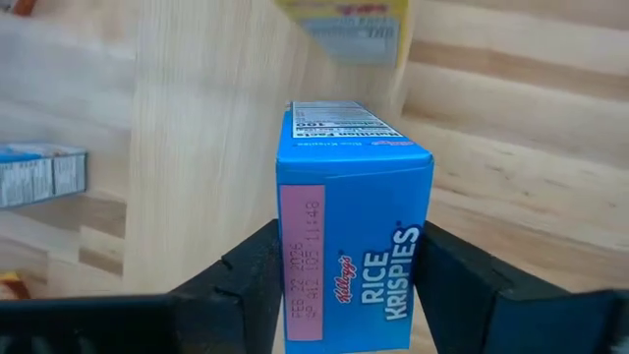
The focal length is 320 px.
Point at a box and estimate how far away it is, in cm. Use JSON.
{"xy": [355, 171], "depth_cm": 8.4}
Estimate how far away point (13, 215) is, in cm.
35.6
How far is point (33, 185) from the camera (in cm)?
27.5
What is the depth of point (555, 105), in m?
0.23
